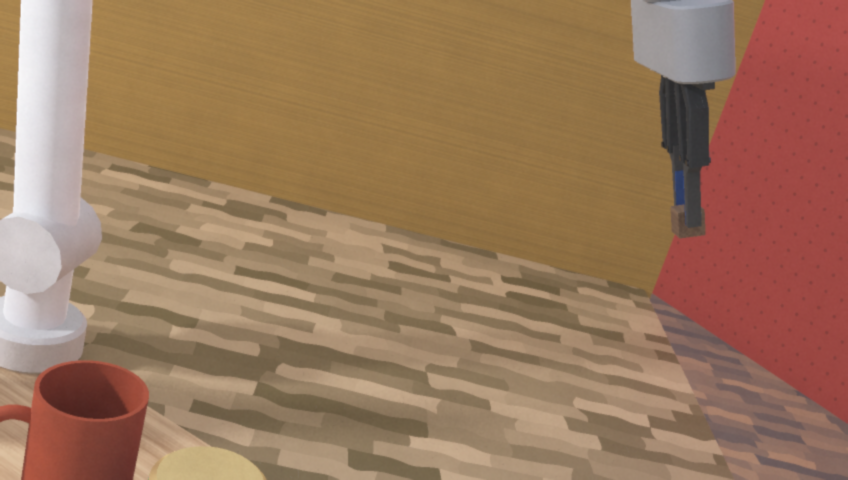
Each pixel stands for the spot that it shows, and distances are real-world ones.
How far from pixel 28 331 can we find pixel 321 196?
0.582 metres

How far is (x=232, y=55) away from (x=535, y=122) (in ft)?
1.331

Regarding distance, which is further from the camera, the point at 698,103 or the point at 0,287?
the point at 0,287

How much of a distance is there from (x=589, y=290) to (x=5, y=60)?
2.714 ft

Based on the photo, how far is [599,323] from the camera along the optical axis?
1.293 m

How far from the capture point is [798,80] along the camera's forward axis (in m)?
3.150

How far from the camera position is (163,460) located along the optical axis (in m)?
0.633

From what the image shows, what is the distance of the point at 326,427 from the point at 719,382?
2.385 metres

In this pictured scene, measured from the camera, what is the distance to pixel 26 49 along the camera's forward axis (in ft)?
2.581

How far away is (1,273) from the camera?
2.756 ft

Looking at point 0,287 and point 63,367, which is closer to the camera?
point 63,367

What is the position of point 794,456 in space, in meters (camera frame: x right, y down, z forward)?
(1.002, 0.585, 2.765)

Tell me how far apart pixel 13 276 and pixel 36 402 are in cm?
21.9

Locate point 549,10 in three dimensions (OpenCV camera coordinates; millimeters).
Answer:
(160, -292, 1302)

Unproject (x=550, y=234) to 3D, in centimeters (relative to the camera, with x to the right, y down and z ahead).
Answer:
(17.5, -0.8, 141.5)

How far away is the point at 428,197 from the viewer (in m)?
1.396

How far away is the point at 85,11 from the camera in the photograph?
78.9 centimetres

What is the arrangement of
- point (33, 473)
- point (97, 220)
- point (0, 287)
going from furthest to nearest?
point (0, 287), point (97, 220), point (33, 473)

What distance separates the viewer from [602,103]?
134.6cm

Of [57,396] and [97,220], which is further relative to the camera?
[97,220]

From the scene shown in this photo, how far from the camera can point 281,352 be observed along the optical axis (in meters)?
1.016

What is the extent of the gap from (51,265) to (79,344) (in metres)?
0.094

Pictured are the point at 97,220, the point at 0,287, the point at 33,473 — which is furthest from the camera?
the point at 0,287
